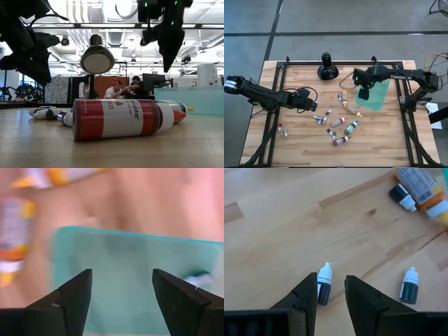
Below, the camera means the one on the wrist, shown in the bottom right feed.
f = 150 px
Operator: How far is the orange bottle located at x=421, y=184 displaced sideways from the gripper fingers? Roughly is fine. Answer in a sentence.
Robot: The side offset from the fingertips to the orange bottle located at x=421, y=184 works out to 14 centimetres to the right.
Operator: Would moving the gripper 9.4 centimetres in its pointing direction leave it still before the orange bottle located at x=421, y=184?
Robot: Yes
